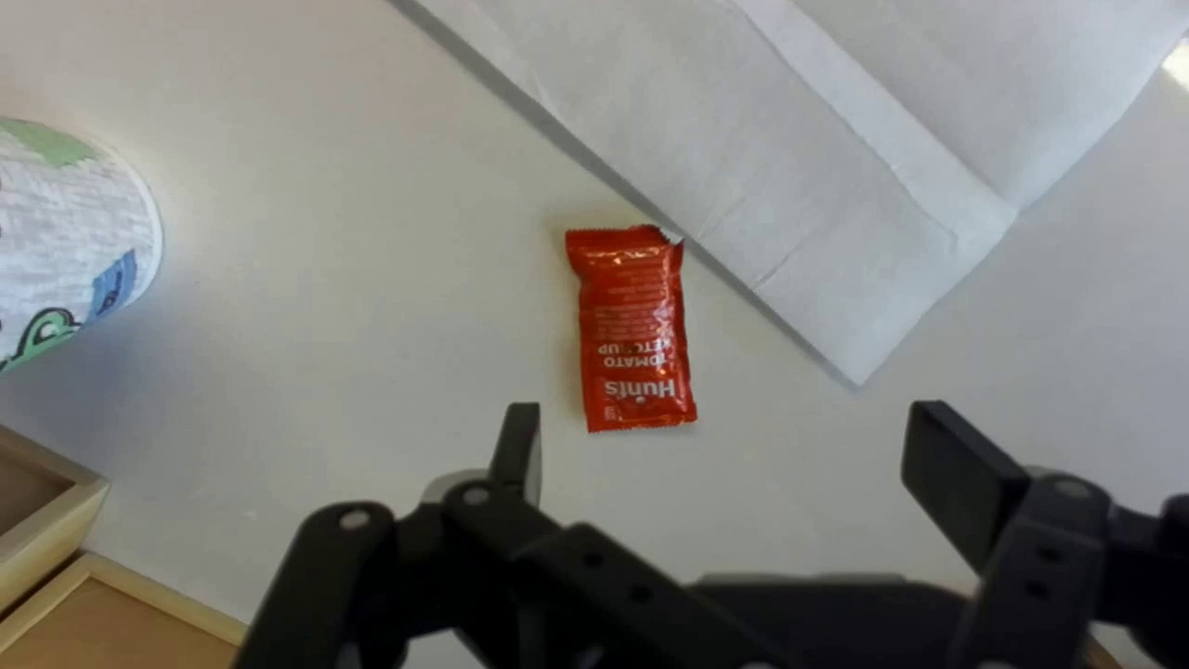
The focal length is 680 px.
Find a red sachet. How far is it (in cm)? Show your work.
Pixel: (636, 330)
Opposite edges: (622, 229), (639, 427)
Apparent size = √((639 − 622)² + (427 − 229)²) = 199 px
Real size ≈ 6.7 cm
Depth = focal length × real size / apparent size = 680 × 6.7 / 199 = 22.9 cm
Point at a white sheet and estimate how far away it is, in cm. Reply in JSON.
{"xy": [790, 167], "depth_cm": 21.4}
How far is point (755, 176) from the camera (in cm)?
21.4
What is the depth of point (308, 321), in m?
0.227
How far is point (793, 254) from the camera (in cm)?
22.1
